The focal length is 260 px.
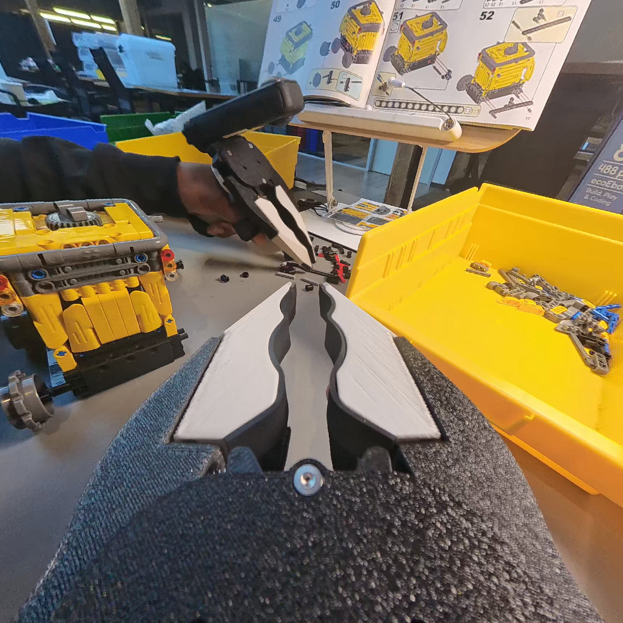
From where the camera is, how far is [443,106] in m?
0.296

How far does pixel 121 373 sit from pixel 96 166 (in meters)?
0.235

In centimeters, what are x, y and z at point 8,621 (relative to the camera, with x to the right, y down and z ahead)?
(-12.9, 13.2, 11.2)

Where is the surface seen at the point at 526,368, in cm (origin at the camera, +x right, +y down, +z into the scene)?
(19.5, 5.2, 23.7)

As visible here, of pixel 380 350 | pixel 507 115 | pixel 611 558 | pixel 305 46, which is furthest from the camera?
pixel 305 46

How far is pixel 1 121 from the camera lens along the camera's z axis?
0.512 m

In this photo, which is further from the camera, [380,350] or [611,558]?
[611,558]

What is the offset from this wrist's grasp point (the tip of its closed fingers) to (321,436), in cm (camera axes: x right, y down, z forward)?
(0.7, 10.1, 2.8)

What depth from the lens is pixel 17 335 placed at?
0.645ft

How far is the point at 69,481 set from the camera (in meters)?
0.151

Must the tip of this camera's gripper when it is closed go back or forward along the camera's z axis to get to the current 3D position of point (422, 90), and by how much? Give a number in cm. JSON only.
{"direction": "forward", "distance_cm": 15.0}

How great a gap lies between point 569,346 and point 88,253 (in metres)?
0.408

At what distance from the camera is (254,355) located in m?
0.087

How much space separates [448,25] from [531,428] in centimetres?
40.2

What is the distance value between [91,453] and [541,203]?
49.7cm

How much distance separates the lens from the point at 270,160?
44.0cm

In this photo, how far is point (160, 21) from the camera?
4498 millimetres

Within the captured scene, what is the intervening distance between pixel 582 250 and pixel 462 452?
15.46 inches

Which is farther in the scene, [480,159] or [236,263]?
[480,159]

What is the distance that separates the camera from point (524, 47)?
0.863 ft

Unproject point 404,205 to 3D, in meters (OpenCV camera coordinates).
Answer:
(0.735, -0.843, 2.074)

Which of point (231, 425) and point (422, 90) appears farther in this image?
point (422, 90)

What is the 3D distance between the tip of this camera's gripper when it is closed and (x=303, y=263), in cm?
18.0

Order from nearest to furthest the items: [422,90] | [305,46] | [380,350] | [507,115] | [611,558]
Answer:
[380,350], [611,558], [507,115], [422,90], [305,46]

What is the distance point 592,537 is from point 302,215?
48.8 centimetres

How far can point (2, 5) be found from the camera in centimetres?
379.1

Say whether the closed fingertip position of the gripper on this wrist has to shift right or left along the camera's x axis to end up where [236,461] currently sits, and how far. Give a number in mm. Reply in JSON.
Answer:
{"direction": "left", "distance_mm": 17}
